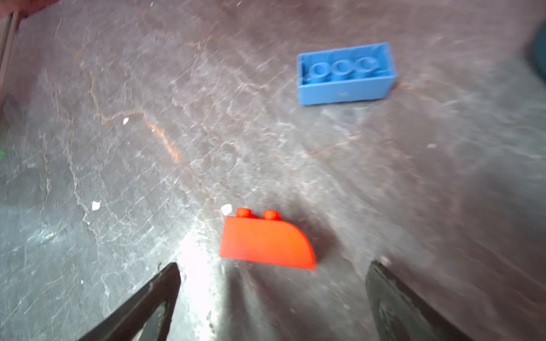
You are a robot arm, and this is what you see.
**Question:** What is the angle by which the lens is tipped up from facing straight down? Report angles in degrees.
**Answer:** 24

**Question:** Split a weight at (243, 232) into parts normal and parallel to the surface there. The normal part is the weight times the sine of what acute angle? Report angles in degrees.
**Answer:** 88

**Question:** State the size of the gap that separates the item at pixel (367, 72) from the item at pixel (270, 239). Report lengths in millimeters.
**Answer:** 83

